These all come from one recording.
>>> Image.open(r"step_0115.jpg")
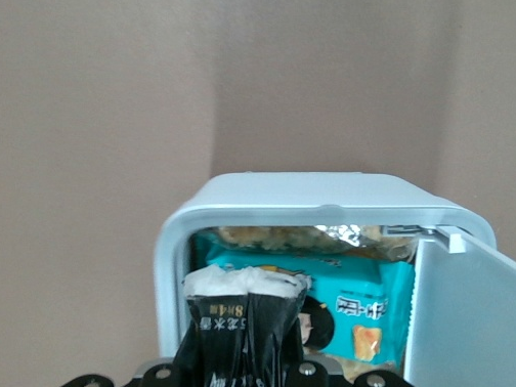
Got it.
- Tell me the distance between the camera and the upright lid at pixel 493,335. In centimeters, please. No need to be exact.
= 14
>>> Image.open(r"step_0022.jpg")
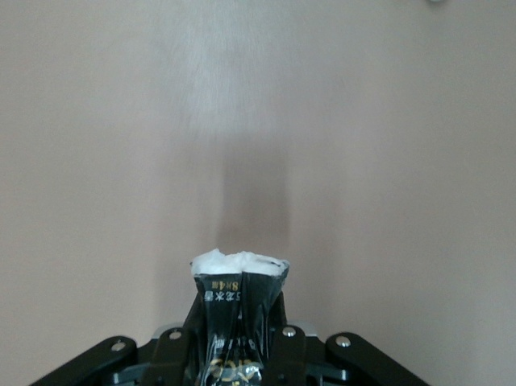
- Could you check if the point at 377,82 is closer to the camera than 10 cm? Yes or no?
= No
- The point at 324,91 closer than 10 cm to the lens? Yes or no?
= No
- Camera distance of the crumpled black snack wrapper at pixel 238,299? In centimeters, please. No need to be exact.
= 13
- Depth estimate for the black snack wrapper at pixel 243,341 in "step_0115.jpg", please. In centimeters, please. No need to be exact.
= 12
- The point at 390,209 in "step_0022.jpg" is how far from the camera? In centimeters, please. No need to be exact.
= 24
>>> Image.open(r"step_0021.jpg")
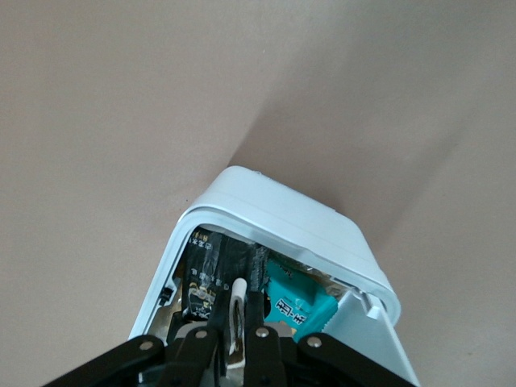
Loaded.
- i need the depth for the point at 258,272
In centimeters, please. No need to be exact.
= 19
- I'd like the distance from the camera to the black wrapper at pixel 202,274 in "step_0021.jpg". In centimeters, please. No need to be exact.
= 20
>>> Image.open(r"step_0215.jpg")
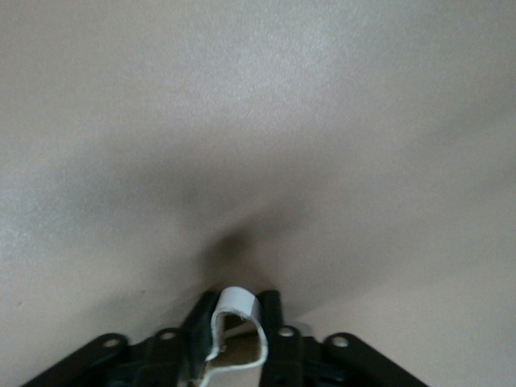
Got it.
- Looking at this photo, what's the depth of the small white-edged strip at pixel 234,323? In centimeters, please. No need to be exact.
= 15
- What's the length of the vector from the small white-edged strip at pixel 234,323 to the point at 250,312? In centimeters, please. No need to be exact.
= 2
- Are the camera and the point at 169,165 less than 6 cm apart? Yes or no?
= No
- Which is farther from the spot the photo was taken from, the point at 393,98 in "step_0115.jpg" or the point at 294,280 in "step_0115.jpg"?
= point at 393,98 in "step_0115.jpg"
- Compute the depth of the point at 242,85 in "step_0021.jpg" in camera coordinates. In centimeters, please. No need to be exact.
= 26
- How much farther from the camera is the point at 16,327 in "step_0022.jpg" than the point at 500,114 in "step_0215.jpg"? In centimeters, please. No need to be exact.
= 9
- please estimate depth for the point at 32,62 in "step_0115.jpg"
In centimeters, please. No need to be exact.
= 27
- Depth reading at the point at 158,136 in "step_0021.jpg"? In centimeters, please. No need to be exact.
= 28
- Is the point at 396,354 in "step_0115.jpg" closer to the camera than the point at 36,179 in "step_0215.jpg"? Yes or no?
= No
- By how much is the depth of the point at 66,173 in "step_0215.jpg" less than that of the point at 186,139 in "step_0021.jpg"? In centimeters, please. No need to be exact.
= 15
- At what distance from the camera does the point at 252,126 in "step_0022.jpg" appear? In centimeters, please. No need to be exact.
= 22
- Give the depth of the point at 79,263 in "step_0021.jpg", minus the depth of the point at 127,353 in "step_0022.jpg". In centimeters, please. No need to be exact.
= 23
